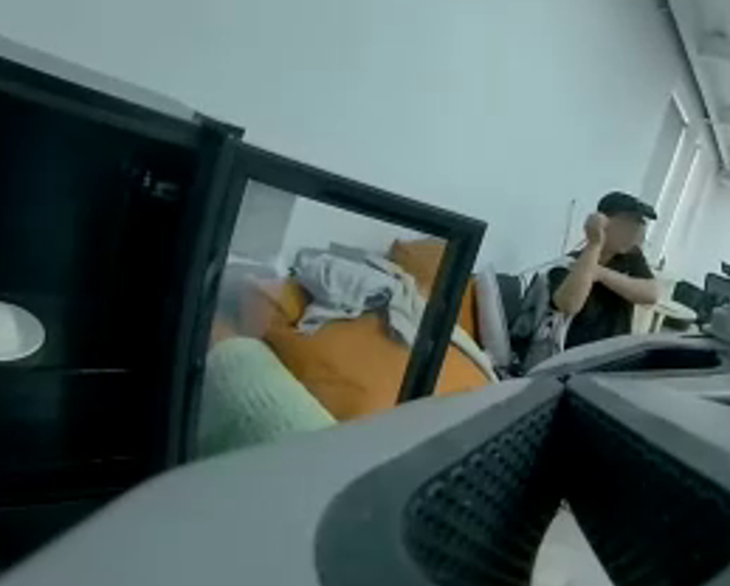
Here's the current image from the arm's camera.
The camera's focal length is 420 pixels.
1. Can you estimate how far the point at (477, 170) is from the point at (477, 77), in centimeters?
40.4 centimeters
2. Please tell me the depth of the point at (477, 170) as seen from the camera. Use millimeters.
1715 millimeters
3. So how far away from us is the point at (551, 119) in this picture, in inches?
72.3 inches
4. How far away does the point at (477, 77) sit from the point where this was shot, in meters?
1.471 meters
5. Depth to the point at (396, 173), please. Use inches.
58.6 inches
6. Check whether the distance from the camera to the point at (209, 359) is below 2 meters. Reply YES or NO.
YES
